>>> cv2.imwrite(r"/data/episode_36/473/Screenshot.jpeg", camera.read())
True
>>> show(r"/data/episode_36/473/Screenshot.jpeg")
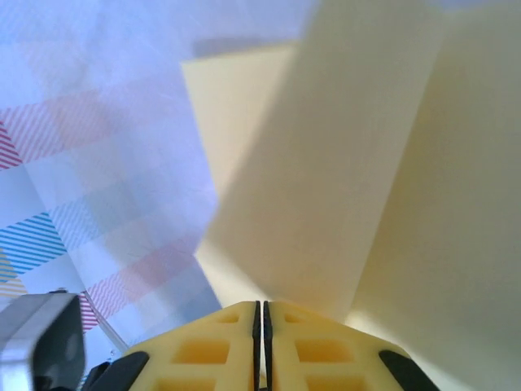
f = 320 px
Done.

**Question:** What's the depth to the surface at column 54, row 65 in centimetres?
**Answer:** About 19.1 centimetres.

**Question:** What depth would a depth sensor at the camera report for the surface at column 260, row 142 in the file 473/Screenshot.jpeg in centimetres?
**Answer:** About 8.5 centimetres.

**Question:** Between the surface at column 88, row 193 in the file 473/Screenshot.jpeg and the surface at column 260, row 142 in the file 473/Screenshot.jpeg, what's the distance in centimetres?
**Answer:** About 22.4 centimetres.

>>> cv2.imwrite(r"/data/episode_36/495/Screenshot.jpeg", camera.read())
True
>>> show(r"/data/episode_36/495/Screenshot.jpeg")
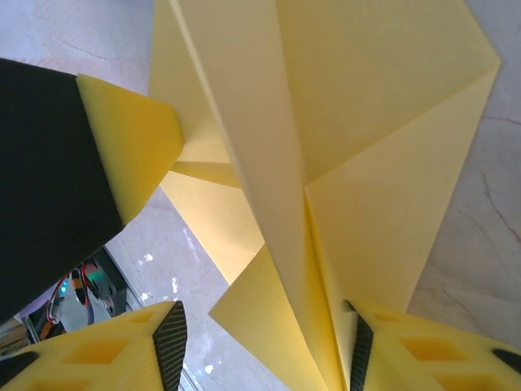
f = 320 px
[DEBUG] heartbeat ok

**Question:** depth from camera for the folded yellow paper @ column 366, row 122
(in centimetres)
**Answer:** About 8.3 centimetres.

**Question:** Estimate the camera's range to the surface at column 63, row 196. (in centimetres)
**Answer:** About 7.0 centimetres.

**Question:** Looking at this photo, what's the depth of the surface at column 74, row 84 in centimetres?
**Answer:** About 6.8 centimetres.

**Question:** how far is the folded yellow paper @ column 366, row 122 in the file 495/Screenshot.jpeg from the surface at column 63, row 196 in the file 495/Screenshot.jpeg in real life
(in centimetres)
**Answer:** About 7.5 centimetres.

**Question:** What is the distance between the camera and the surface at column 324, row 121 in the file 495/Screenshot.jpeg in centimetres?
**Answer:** About 9.1 centimetres.

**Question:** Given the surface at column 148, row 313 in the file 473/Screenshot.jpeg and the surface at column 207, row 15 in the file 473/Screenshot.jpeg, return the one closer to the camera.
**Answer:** The surface at column 207, row 15 in the file 473/Screenshot.jpeg.

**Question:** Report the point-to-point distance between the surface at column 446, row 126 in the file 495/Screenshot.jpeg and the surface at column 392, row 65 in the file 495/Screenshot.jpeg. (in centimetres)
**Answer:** About 1.9 centimetres.

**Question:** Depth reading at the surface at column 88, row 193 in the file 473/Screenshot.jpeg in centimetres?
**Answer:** About 26.1 centimetres.

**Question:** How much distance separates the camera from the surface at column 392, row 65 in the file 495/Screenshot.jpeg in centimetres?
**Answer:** About 7.4 centimetres.

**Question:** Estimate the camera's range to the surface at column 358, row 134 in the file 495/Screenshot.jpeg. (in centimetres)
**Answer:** About 8.5 centimetres.

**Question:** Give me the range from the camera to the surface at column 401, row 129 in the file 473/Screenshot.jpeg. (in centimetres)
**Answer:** About 6.2 centimetres.

